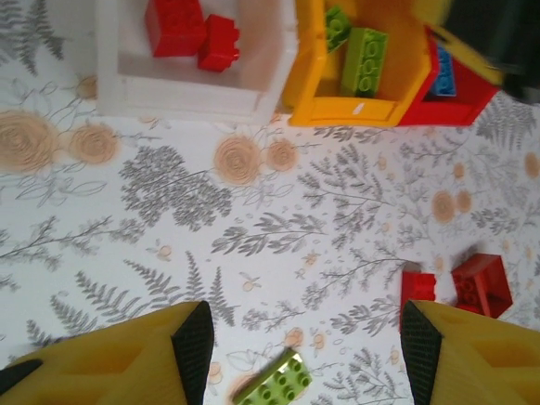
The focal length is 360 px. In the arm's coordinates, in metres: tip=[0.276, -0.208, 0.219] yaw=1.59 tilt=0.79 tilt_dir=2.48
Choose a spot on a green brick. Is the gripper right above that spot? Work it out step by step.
Green brick: pixel (273, 385)
Where the gripper would land: (158, 264)
Offset right in the image ≈ 0.091 m
Offset up in the image ≈ -0.101 m
Image right, in the arm's axes = (cos(yaw), sin(yaw)) = (cos(1.59), sin(1.59)) = (-0.019, 1.000)
Image up, in the arm's axes = (-sin(yaw), cos(yaw)) = (-1.000, -0.019)
Move = offset right × image right + offset up × image up = 0.091 × (-0.019, 1.000) + (-0.101) × (-1.000, -0.019) = (0.099, 0.093) m
Target = tip + move = (0.276, -0.208) + (0.099, 0.093) = (0.375, -0.115) m
Distance to move = √(0.099² + 0.093²) = 0.136 m
Lined up (within 0.02 m)? 0.136 ≥ 0.02, so no
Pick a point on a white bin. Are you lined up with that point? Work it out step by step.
White bin: pixel (194, 100)
Where the gripper would land: (158, 264)
Offset right in the image ≈ 0.011 m
Offset up in the image ≈ 0.113 m
Image right, in the arm's axes = (cos(yaw), sin(yaw)) = (cos(1.59), sin(1.59)) = (-0.019, 1.000)
Image up, in the arm's axes = (-sin(yaw), cos(yaw)) = (-1.000, -0.019)
Move = offset right × image right + offset up × image up = 0.011 × (-0.019, 1.000) + 0.113 × (-1.000, -0.019) = (-0.113, 0.009) m
Target = tip + move = (0.276, -0.208) + (-0.113, 0.009) = (0.163, -0.199) m
Distance to move = √((-0.113)² + 0.009²) = 0.113 m
Lined up (within 0.02 m)? 0.113 ≥ 0.02, so no
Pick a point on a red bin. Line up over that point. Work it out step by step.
Red bin: pixel (459, 105)
Where the gripper would land: (158, 264)
Offset right in the image ≈ 0.291 m
Offset up in the image ≈ 0.156 m
Image right, in the arm's axes = (cos(yaw), sin(yaw)) = (cos(1.59), sin(1.59)) = (-0.019, 1.000)
Image up, in the arm's axes = (-sin(yaw), cos(yaw)) = (-1.000, -0.019)
Move = offset right × image right + offset up × image up = 0.291 × (-0.019, 1.000) + 0.156 × (-1.000, -0.019) = (-0.162, 0.288) m
Target = tip + move = (0.276, -0.208) + (-0.162, 0.288) = (0.114, 0.080) m
Distance to move = √((-0.162)² + 0.288²) = 0.330 m
Lined up before the move (within 0.02 m)? 0.330 ≥ 0.02, so no
